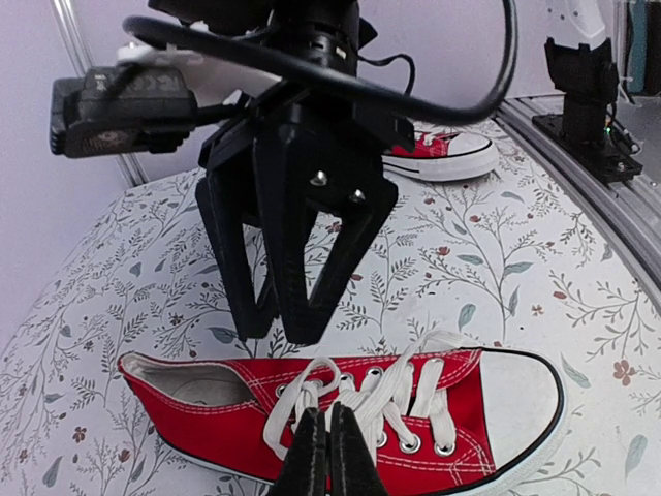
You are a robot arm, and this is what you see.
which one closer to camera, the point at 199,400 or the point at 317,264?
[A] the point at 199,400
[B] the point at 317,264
[A]
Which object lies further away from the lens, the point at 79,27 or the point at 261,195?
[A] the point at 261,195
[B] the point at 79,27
[B]
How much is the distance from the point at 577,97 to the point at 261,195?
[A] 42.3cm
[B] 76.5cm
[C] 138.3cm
[A]
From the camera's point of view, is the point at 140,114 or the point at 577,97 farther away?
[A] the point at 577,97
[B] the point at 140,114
[A]
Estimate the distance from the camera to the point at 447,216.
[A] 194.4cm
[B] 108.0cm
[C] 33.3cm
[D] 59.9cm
[C]
